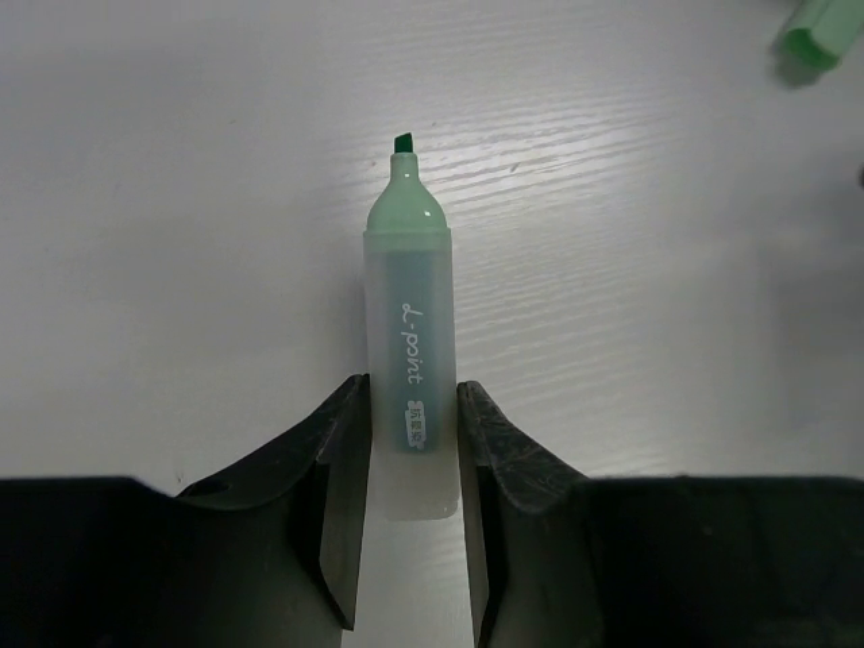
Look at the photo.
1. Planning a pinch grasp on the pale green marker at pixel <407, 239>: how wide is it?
0.023 meters
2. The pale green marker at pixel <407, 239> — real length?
0.104 meters
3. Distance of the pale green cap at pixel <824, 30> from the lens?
0.193 meters
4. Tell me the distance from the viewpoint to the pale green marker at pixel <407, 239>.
0.138 meters
